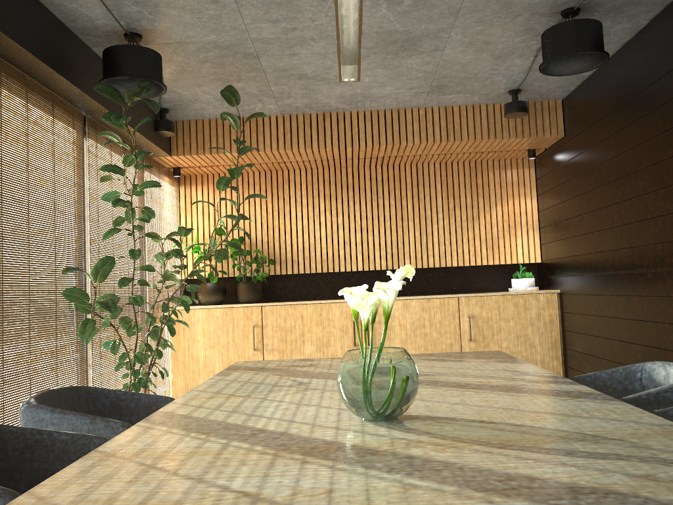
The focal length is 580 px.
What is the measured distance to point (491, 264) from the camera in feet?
25.8

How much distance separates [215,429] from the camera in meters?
2.01

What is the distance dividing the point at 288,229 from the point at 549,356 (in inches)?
147

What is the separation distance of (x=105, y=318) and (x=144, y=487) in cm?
379

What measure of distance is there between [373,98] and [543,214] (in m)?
2.88

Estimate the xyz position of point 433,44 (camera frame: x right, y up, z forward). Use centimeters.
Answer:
(85, 182, 510)

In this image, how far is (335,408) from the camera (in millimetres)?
2291

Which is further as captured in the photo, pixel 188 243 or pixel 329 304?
pixel 188 243

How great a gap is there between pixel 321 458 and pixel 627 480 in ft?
2.50

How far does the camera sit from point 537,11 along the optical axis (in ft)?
15.0

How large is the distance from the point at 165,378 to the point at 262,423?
540 cm

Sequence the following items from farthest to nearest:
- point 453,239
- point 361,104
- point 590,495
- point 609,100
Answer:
1. point 453,239
2. point 361,104
3. point 609,100
4. point 590,495

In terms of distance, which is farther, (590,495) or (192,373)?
(192,373)

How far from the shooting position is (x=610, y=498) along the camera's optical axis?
1.22m

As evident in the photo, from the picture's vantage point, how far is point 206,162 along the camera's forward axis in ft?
24.1

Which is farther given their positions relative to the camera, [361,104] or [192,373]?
[192,373]

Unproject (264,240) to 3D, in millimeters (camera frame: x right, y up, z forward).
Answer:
(-983, 157, 7961)

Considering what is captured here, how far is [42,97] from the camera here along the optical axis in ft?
14.8

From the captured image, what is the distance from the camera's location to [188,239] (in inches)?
314

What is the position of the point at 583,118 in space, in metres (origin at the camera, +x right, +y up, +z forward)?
(2.65, 1.43, 6.24)

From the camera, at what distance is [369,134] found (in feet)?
22.5

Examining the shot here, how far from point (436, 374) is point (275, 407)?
1.03m

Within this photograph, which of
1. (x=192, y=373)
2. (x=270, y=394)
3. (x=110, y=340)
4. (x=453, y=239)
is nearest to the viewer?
(x=270, y=394)
